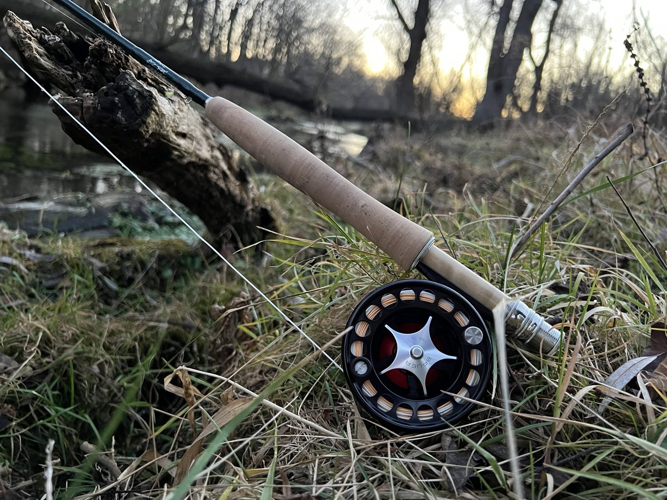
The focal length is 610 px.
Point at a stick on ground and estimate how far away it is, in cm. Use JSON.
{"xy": [570, 190], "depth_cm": 36.4}
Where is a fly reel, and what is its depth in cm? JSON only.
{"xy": [417, 355], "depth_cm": 32.3}
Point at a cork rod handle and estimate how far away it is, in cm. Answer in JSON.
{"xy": [319, 181], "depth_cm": 37.9}
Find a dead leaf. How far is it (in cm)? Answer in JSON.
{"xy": [206, 431], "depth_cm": 32.9}
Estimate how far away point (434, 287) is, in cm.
33.4
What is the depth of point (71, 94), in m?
0.42
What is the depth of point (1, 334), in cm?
45.1
